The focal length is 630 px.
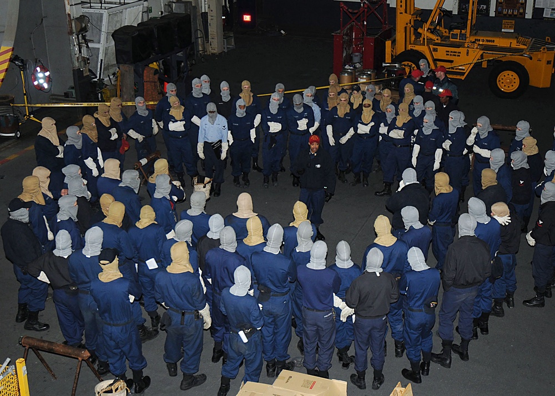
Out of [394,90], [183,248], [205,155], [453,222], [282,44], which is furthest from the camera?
[282,44]

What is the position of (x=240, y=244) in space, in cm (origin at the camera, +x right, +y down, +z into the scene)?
(-45, 56, 757)

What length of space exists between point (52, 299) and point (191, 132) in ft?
14.5

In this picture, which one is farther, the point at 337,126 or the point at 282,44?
the point at 282,44

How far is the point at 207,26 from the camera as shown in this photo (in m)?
21.0

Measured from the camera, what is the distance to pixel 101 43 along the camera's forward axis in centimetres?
1633

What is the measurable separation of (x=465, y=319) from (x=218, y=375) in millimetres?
3009

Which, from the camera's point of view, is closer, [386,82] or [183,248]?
[183,248]

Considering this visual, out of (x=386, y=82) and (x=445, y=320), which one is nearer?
(x=445, y=320)

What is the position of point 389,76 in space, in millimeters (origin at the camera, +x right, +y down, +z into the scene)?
(3057, -3298, 17000)

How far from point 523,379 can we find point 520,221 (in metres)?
2.66

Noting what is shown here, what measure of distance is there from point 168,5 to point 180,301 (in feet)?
45.9

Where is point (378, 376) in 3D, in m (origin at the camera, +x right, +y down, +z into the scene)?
(1.16, 2.06, 7.21)

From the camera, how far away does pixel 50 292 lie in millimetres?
9039

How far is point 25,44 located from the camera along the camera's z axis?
1555 cm

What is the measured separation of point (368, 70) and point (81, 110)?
756 cm

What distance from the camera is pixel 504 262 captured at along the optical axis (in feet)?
26.6

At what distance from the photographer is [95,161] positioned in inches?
424

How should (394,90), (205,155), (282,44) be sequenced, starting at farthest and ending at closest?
(282,44) > (394,90) > (205,155)

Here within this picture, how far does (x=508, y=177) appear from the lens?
364 inches

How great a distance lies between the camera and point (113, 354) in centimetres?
694

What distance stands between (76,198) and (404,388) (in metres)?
4.94

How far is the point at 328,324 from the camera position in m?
6.94
